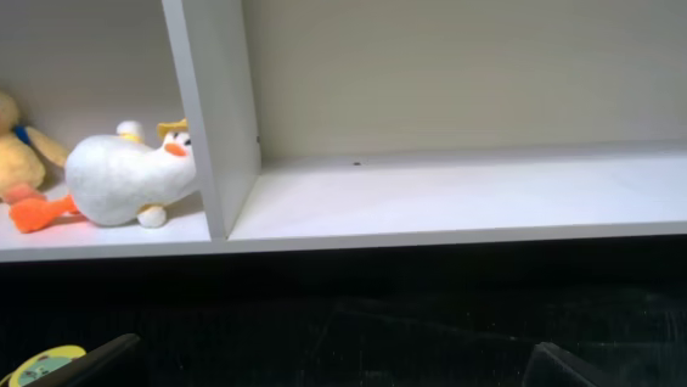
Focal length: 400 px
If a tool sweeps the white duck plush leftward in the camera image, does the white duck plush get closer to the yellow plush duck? Yes.
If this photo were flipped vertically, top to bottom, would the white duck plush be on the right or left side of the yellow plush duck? Right.
